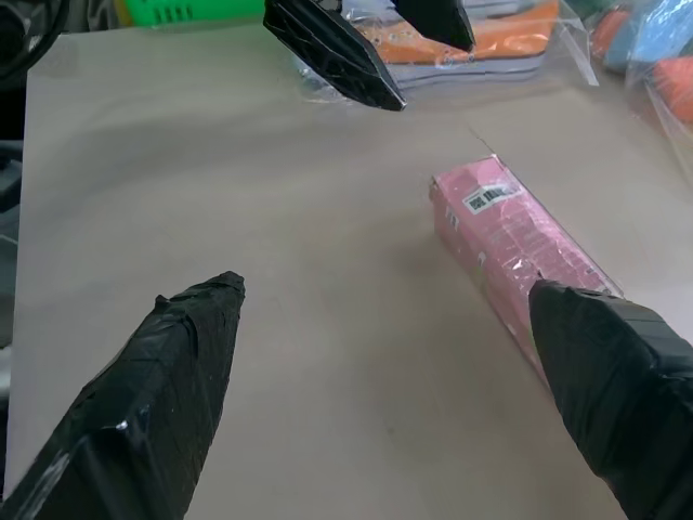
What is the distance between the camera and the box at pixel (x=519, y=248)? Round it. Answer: 23 centimetres.
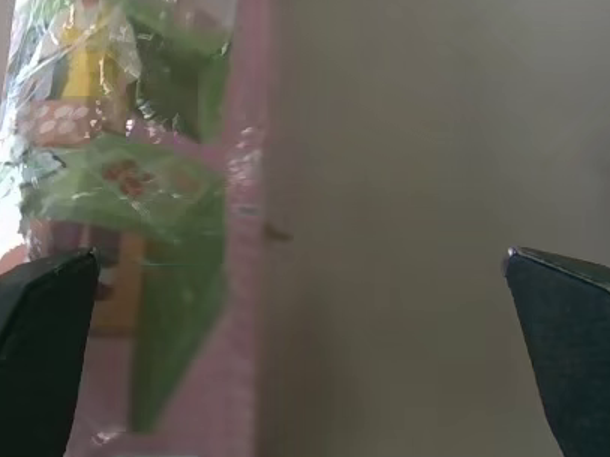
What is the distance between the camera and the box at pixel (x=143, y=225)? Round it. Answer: 11 centimetres.
